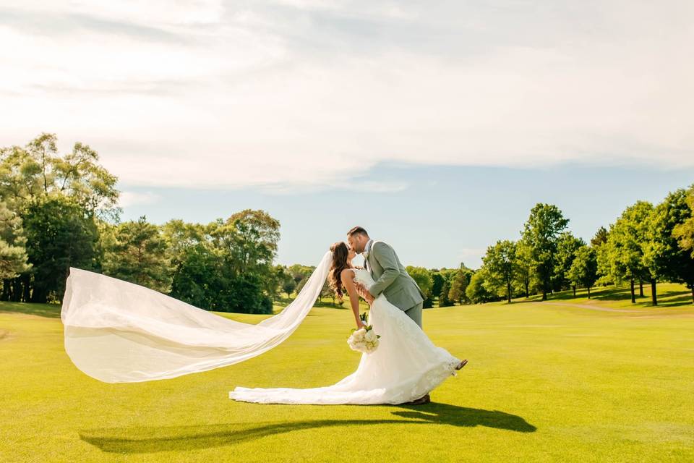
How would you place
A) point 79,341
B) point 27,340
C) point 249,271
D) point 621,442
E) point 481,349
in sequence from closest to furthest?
1. point 621,442
2. point 79,341
3. point 481,349
4. point 27,340
5. point 249,271

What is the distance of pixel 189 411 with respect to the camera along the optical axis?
8547 millimetres

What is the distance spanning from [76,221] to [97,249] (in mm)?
4481

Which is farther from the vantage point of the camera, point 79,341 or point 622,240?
point 622,240

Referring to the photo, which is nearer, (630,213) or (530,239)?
(630,213)

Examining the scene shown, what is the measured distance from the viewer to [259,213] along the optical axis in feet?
247

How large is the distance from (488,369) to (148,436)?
8.24 meters

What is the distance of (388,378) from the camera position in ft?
30.4

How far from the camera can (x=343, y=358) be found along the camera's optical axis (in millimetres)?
15664

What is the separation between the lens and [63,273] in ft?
171

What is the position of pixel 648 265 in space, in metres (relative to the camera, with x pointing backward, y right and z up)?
(-52.72, 28.62, -3.20)

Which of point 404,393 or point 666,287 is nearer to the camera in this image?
point 404,393

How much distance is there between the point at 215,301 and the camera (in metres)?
70.4

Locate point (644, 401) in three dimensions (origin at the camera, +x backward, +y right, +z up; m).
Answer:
(-9.07, 4.87, -2.77)

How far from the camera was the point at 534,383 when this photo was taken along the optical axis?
424 inches

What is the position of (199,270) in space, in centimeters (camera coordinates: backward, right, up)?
(-6762, -1803, -472)

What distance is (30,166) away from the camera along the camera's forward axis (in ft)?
181

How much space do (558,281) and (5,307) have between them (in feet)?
221

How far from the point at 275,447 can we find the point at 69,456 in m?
2.28

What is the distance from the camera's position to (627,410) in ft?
27.7

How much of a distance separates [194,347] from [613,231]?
65060 millimetres

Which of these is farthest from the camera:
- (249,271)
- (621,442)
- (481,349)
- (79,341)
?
(249,271)

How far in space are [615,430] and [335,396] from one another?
423 centimetres
